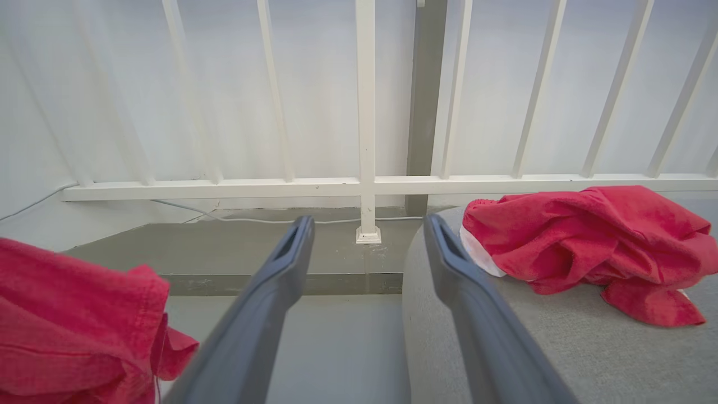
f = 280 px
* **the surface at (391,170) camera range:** 1.003 m.
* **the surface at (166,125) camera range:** 0.907 m.
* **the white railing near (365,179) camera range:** 0.716 m.
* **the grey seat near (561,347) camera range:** 0.221 m.
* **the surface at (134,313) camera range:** 0.204 m.
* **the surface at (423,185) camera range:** 0.718 m.
